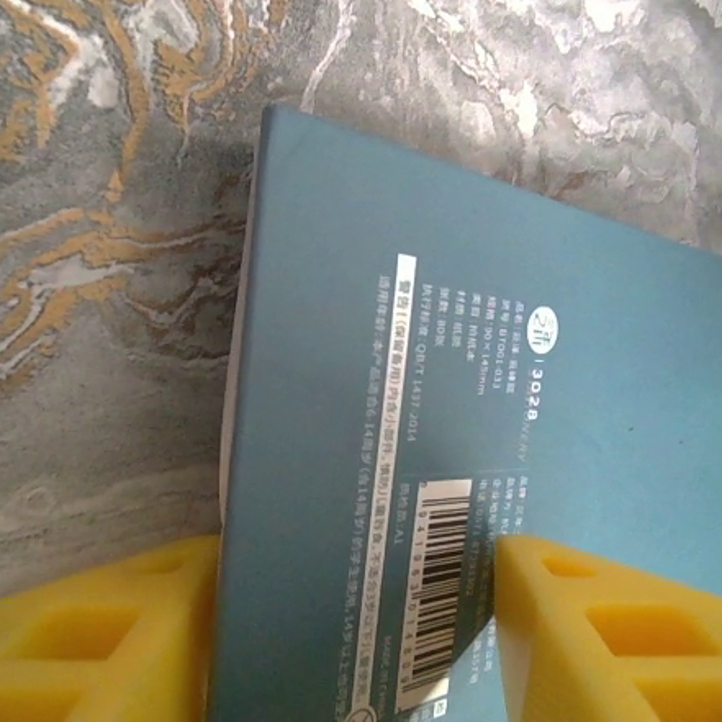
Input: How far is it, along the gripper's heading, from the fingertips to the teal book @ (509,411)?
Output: Around 0.4in to go.
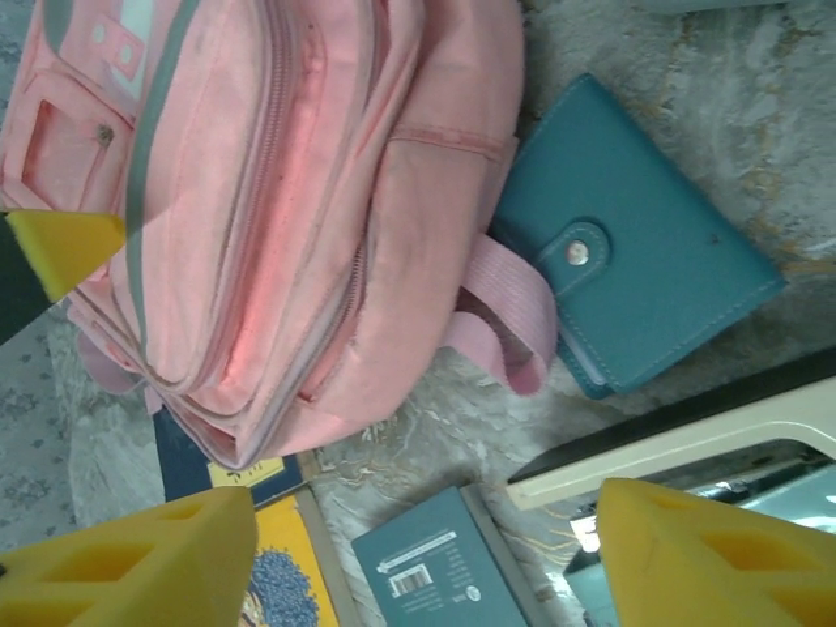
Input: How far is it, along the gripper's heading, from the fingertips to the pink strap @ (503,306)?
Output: Around 4.7in to go.
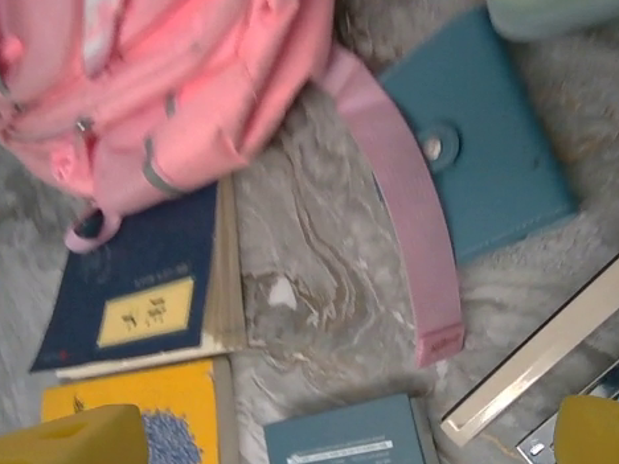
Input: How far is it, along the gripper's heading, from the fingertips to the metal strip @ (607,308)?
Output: Around 2.8in to go.
